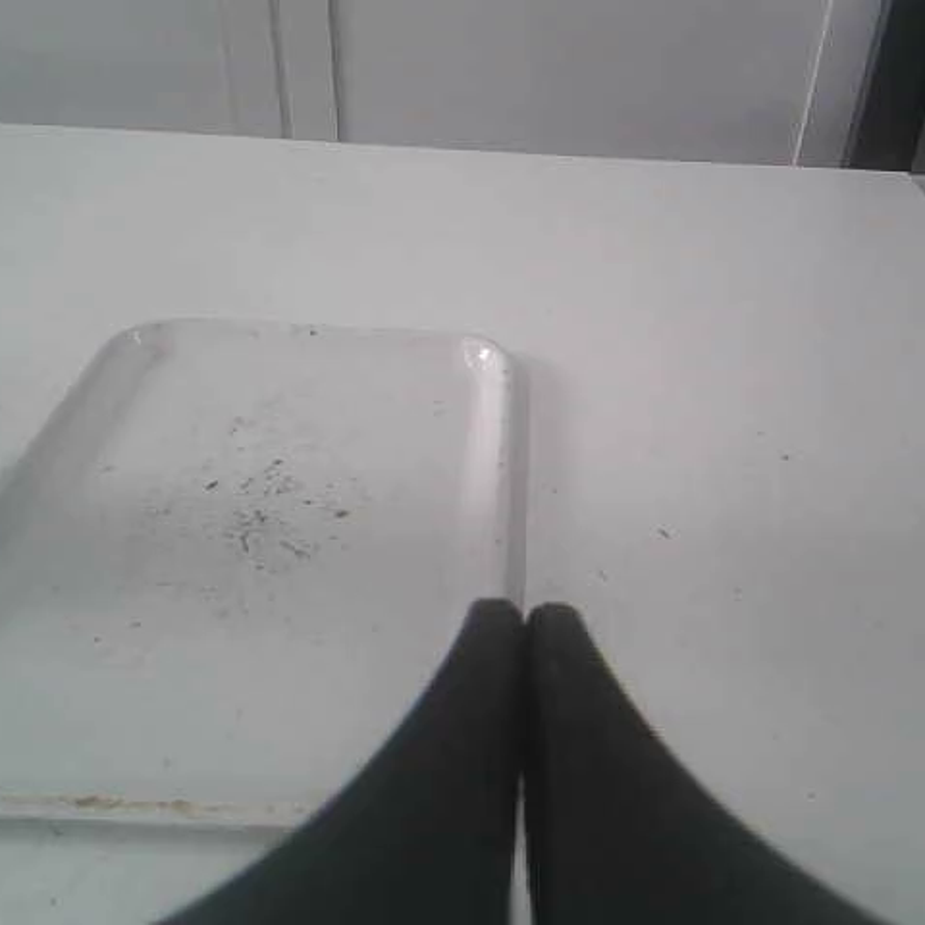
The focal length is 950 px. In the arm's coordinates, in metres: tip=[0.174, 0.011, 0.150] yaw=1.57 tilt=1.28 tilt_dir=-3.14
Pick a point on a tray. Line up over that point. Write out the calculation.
Tray: at (26, 636)
Going straight down, the gripper lands: below the image
Offset right in the image ≈ -0.164 m
Offset up in the image ≈ 0.137 m
Image right, in the arm's axes = (cos(yaw), sin(yaw)) = (cos(1.57), sin(1.57)) = (0.001, 1.000)
Image up, in the arm's axes = (-sin(yaw), cos(yaw)) = (-1.000, 0.001)
Move = offset right × image right + offset up × image up = -0.164 × (0.001, 1.000) + 0.137 × (-1.000, 0.001) = (-0.137, -0.164) m
New position = tip + move = (0.174, 0.011) + (-0.137, -0.164) = (0.037, -0.153) m
Length of the move = √((-0.137)² + (-0.164)²) = 0.214 m
Lined up to begin with (within 0.02 m)? 0.214 ≥ 0.02, so no
